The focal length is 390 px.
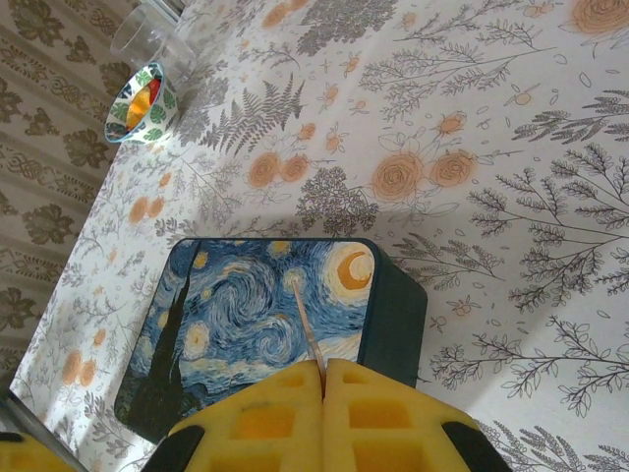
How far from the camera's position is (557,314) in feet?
0.657

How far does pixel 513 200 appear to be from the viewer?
0.235 meters

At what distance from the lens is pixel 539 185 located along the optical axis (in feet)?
0.754

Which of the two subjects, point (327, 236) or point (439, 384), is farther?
point (327, 236)

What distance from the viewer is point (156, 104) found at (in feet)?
1.537

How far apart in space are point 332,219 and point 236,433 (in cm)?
25.0

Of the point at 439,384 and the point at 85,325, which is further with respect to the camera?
the point at 85,325

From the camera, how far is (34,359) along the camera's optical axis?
507mm

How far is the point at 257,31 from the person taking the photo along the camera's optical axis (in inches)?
19.59

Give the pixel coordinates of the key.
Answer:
(307, 329)

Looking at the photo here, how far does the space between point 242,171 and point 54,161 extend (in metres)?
0.411

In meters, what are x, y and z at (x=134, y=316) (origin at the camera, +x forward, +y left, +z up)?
(0.416, 0.200, -0.088)

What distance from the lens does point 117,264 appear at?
18.84 inches

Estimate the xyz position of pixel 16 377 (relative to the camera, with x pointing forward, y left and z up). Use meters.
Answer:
(0.519, 0.412, -0.193)

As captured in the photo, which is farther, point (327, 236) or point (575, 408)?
point (327, 236)

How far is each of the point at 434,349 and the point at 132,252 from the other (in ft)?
1.264

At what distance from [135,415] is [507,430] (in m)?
0.215

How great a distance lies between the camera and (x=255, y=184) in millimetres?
383
